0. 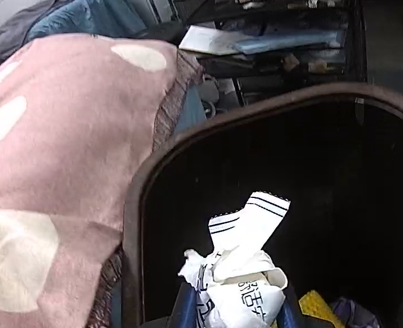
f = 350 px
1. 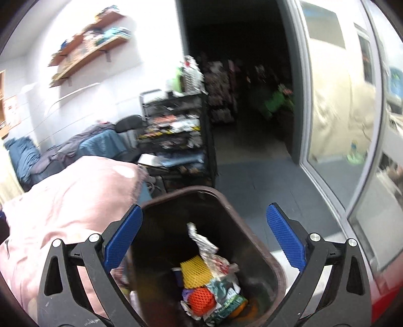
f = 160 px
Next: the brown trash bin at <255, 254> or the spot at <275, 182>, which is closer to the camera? It's the brown trash bin at <255, 254>.
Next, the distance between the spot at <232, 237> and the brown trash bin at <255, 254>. Straight line: 7.6 cm.
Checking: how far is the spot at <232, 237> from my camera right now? 27.6 cm, roughly.
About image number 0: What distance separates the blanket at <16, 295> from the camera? About 13.9 cm.
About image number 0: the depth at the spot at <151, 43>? Looks like 45.0 cm.
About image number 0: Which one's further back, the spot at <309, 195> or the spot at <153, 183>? The farther one is the spot at <309, 195>.
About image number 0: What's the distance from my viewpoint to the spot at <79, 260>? 15.0 cm, roughly.
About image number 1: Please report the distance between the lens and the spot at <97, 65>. It's roughly 106.4 cm from the lens.
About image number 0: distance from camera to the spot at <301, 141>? 26.7 cm or so.
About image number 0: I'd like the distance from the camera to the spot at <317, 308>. 31.2 cm, roughly.
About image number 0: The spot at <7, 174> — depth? It's roughly 20.6 cm from the lens.
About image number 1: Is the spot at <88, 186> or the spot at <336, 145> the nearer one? Closer: the spot at <88, 186>
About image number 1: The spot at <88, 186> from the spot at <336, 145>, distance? The distance is about 194.9 cm.
